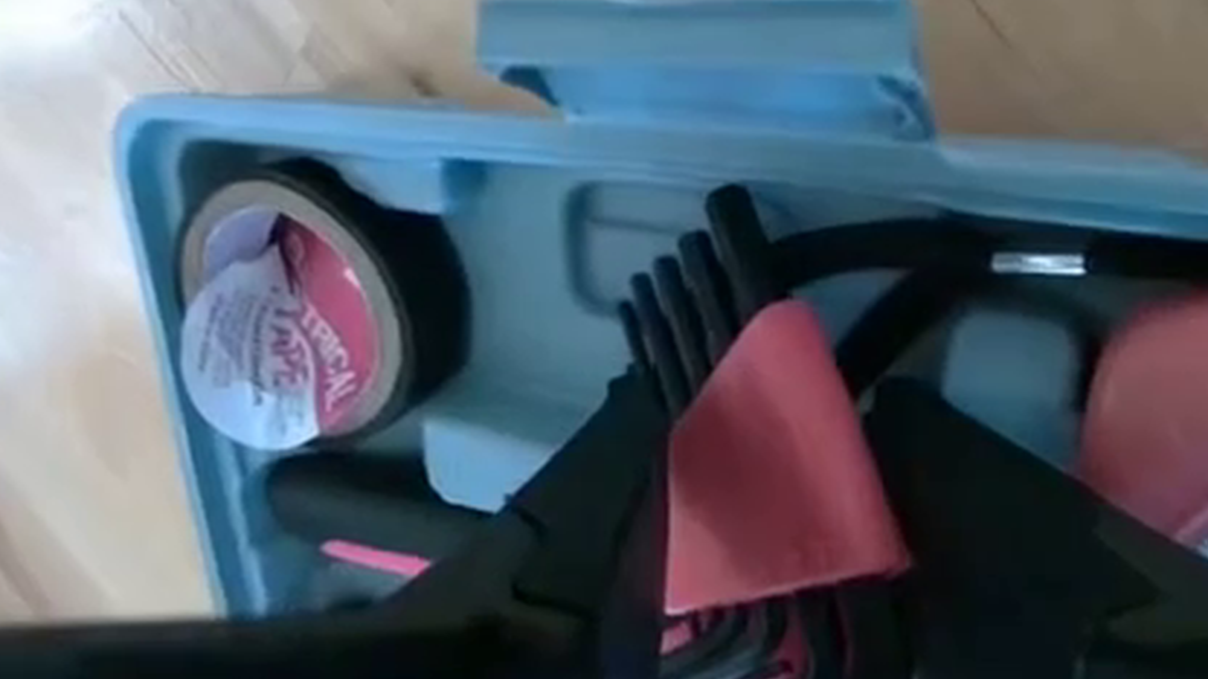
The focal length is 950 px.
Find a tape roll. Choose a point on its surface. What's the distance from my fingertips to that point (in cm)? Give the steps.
Where the fingertips would meet: pixel (786, 447), depth ≈ 10.9 cm
Tape roll: pixel (326, 323), depth ≈ 13.2 cm
Forward = object depth − fingertip depth = 13.2 − 10.9 = 2.3 cm
Right of the fingertips ≈ -6.2 cm
Down from the fingertips ≈ -1.3 cm
Straight-line distance = √(forward² + right² + down²) = √(2.3² + (-6.2)² + (-1.3)²) = 6.7 cm
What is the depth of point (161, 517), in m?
0.211
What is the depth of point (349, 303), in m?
0.130
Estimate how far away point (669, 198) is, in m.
0.119
